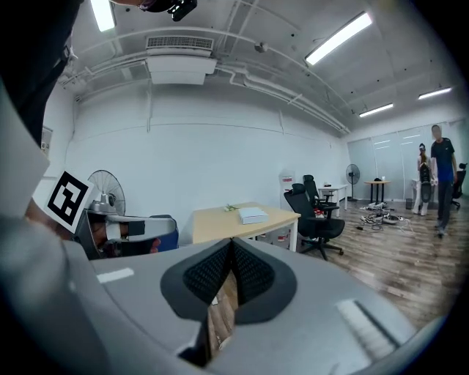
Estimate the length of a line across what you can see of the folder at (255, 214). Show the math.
Physical span ~ 24.7 cm
Edges: (239, 216), (266, 213)
Apparent span = sqrt((266 - 239)**2 + (216 - 213)**2) = 27 px
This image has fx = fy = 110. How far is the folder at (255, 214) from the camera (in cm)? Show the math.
Depth = focal length * physical span / apparent span = 110 * 24.7 / 27 = 100.6 cm
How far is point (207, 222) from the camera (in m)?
1.06
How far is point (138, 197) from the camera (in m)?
1.32
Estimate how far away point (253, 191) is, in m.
1.92
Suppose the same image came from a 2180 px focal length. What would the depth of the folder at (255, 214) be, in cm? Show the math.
Depth = focal length * physical span / apparent span = 2180 * 24.7 / 27 = 1994.3 cm
